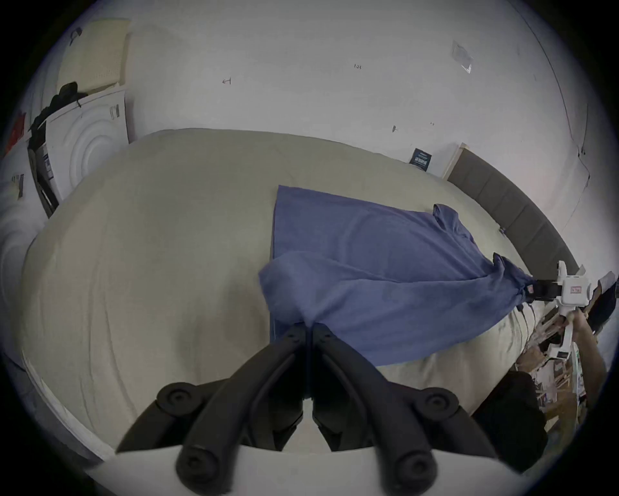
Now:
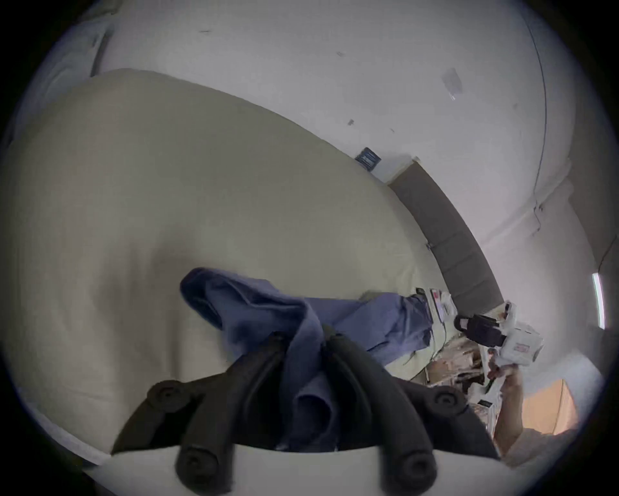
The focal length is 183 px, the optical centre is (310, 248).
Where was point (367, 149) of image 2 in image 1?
[417, 150]
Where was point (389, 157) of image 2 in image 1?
[439, 151]
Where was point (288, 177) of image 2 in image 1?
[370, 196]
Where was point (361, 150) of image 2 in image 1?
[413, 153]
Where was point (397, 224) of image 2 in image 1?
[469, 216]
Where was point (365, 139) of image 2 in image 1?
[412, 141]
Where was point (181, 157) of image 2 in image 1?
[274, 196]
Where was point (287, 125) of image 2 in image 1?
[341, 148]
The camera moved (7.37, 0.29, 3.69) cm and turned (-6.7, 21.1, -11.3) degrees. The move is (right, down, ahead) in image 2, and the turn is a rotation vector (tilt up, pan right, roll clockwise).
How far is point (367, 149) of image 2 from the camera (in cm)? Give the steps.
Same point in image 1: (417, 150)
Lens distortion: too large to triangulate
Depth by eye ~ 109.0 cm
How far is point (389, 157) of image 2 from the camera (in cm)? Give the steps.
Same point in image 1: (439, 151)
Lens distortion: too large to triangulate
Depth by eye ~ 116.5 cm
